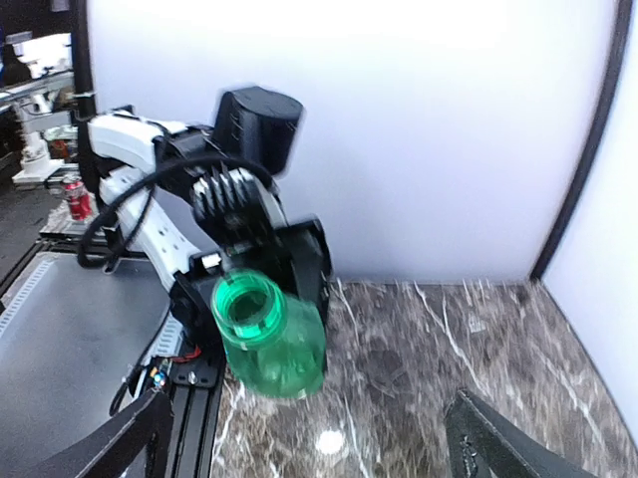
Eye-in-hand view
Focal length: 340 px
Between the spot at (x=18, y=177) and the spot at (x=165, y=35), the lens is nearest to the spot at (x=165, y=35).
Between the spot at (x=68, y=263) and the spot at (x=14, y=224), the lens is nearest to the spot at (x=68, y=263).
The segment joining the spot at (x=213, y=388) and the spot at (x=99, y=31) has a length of 0.611 m.
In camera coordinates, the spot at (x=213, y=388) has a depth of 0.455 m.
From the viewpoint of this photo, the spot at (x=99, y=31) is 0.427 m away.
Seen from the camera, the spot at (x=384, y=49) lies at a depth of 0.476 m.
